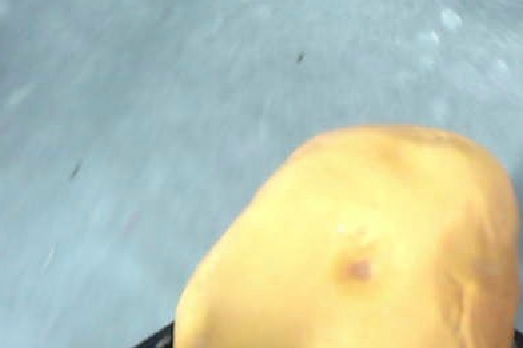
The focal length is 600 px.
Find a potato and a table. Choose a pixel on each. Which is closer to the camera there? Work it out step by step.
Potato: at (354, 328), depth ~ 8.7 cm
Table: at (102, 102), depth ~ 30.4 cm
Comparison: 8.7 < 30.4
Answer: potato
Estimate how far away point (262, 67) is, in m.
0.28
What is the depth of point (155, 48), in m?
0.30
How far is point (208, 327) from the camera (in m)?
0.10
